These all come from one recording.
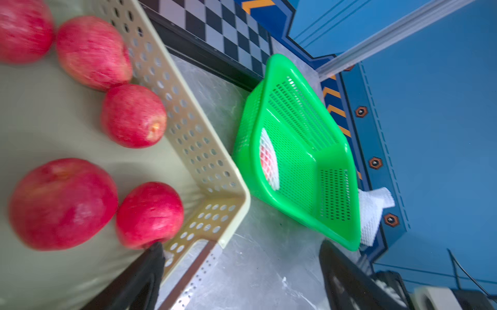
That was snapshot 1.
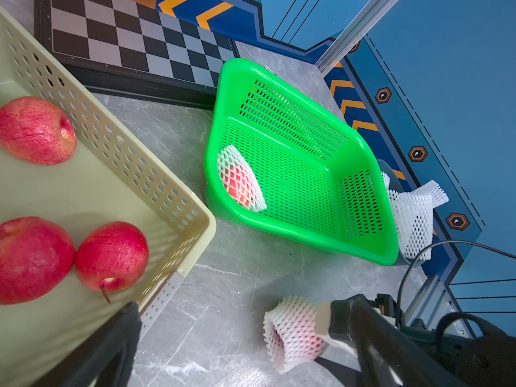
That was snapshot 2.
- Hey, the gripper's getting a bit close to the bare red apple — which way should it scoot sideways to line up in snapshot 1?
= left
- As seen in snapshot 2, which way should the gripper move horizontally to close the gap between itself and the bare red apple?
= left
